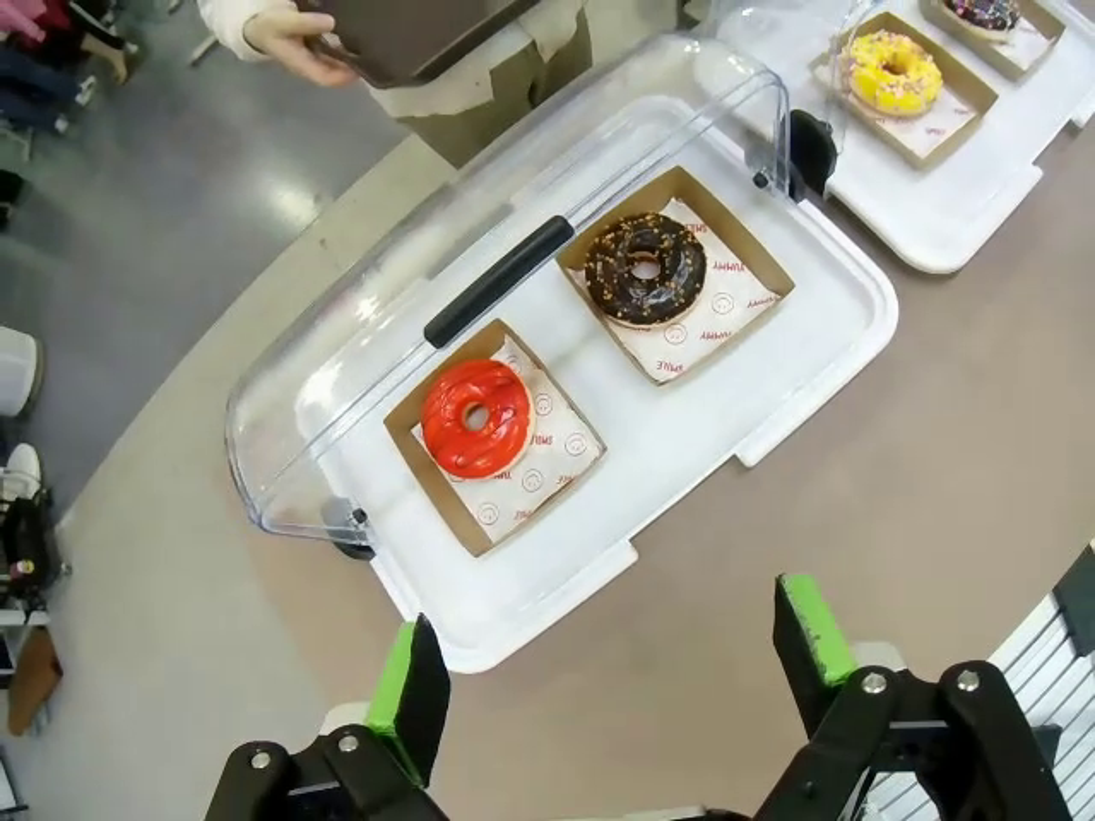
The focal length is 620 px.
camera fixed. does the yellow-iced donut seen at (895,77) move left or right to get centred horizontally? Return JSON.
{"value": "left"}
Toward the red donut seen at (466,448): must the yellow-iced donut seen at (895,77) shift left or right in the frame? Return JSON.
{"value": "left"}
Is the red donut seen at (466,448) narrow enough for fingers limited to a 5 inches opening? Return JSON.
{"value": true}
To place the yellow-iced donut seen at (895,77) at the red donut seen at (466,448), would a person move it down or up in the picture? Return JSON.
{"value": "down"}
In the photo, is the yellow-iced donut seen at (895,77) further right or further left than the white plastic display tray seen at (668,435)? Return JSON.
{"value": "right"}
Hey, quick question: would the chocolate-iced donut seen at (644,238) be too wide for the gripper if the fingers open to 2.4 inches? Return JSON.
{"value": true}
